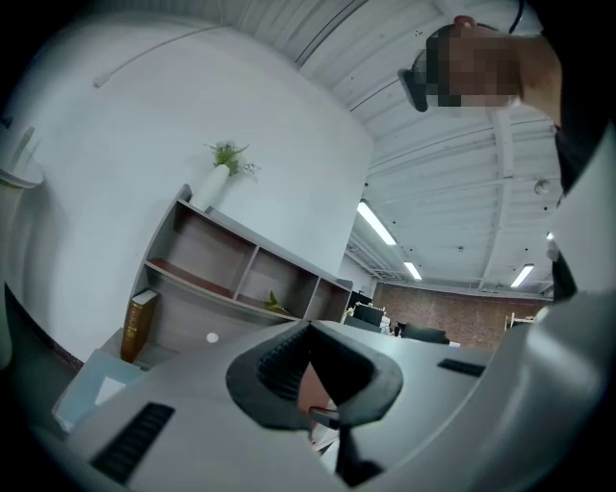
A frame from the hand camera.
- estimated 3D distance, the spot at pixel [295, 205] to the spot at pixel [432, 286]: 522.1 cm
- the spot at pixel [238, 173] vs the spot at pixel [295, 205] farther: The spot at pixel [295, 205]
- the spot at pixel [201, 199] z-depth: 41.5 cm
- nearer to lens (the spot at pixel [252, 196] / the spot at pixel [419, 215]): The spot at pixel [252, 196]
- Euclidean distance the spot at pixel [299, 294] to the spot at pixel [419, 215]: 243.2 cm
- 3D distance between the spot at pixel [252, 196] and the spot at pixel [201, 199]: 23.6 cm
